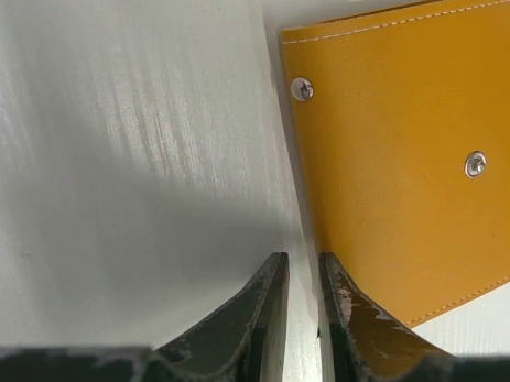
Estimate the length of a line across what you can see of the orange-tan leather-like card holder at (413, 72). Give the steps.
True size ≈ 10.1 cm
Edge pixels: (396, 7), (451, 308)
Size in the image = sqrt((451 - 396)^2 + (308 - 7)^2) = 306 px
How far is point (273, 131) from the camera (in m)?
0.140
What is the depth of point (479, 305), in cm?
22.0
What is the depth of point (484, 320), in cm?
22.5
